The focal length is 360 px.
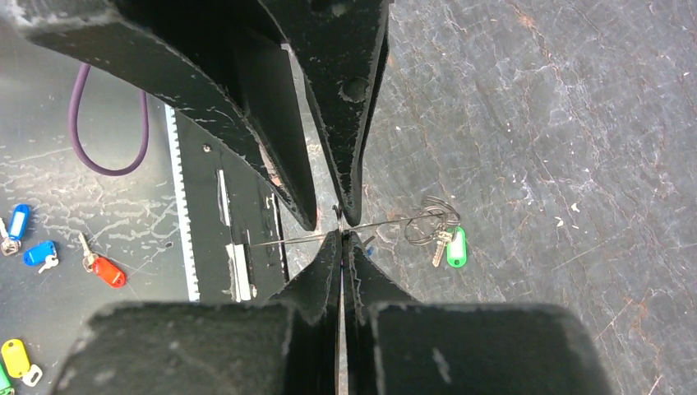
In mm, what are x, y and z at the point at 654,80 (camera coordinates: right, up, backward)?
(358, 138, -410)

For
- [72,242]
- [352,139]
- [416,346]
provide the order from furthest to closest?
[72,242]
[352,139]
[416,346]

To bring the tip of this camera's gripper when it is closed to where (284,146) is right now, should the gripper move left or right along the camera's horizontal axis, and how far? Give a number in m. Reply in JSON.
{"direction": "left", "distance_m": 0.021}

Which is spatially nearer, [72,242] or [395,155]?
[395,155]

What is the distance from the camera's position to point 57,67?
18.66 inches

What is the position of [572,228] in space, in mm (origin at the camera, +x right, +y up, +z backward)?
(264, -35, -413)

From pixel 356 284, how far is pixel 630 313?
1.521ft

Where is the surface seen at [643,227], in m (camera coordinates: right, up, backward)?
(0.342, -0.033, -0.406)

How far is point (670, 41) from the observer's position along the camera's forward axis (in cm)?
41.0

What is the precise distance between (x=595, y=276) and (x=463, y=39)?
0.321m

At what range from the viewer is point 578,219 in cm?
41.3

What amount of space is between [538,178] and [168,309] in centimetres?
45.6

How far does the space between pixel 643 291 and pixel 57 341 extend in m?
0.725

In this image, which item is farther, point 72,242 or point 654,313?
point 72,242

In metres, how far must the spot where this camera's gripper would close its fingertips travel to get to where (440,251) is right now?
0.301

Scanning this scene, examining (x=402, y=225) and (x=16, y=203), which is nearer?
(x=402, y=225)

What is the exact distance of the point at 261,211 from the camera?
444 millimetres

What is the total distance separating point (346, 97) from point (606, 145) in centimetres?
44.2

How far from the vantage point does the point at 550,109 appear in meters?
0.419

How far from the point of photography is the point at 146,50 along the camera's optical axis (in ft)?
0.231

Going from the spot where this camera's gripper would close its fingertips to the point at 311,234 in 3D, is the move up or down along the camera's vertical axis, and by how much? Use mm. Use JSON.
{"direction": "down", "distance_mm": 28}

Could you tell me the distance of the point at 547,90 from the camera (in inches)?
16.53

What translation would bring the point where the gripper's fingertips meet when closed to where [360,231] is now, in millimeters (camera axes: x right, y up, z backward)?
(18, -23, -285)

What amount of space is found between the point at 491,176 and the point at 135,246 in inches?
17.91

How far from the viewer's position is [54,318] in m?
0.463

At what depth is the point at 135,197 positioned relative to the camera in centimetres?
45.8

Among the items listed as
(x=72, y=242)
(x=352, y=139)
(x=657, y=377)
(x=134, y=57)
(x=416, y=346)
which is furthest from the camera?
(x=72, y=242)
